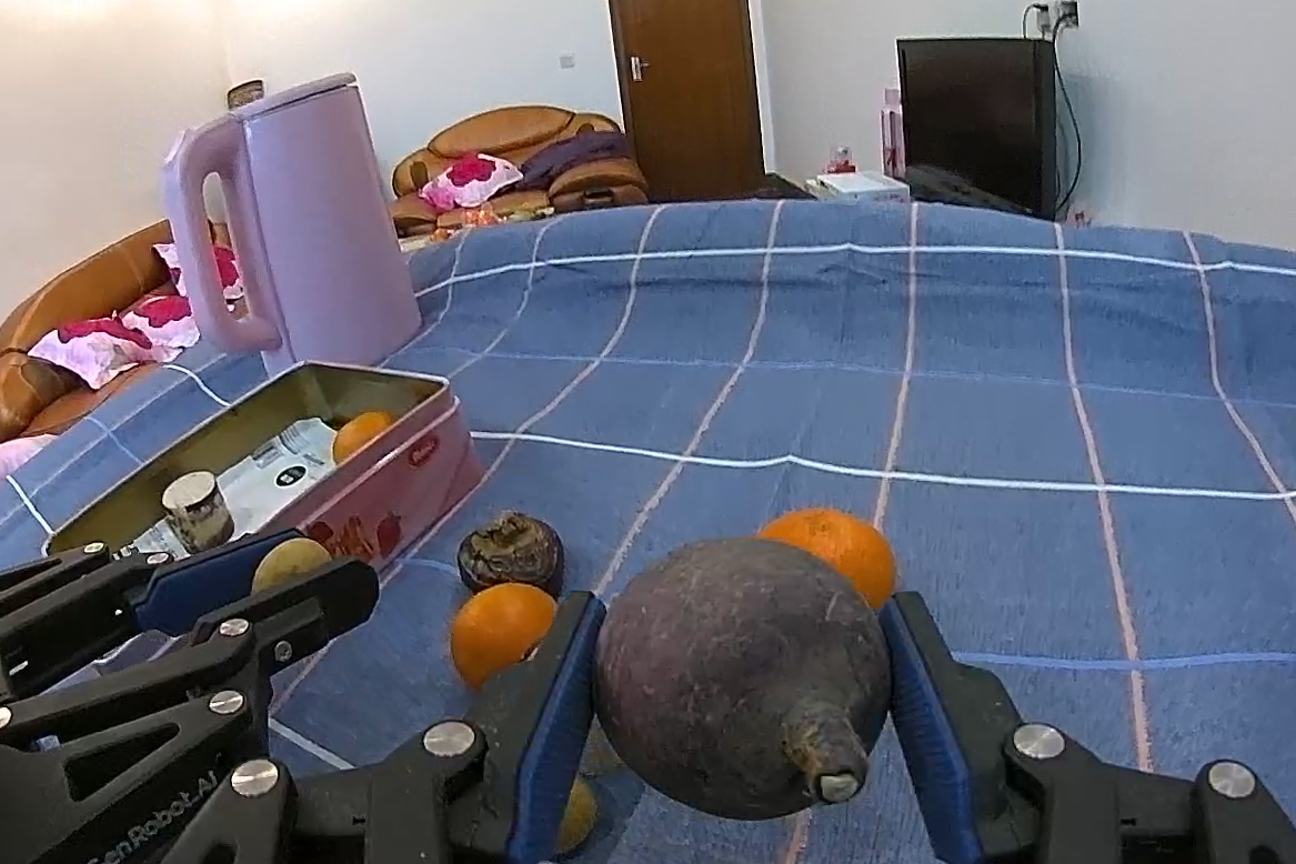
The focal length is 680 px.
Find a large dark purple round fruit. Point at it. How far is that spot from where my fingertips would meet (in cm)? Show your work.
Where the fingertips would meet: at (742, 617), depth ~ 12.9 cm
Large dark purple round fruit: at (731, 666), depth ~ 9.0 cm
Ahead = object depth - fingertip depth = 9.0 - 12.9 = -3.9 cm
Right of the fingertips ~ -0.2 cm
Down from the fingertips ~ -0.4 cm
Distance = sqrt(ahead**2 + right**2 + down**2) = sqrt((-3.9)**2 + (-0.2)**2 + (-0.4)**2) = 3.9 cm
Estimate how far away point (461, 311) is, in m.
0.487
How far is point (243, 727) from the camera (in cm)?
8.7
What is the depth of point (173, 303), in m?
1.931
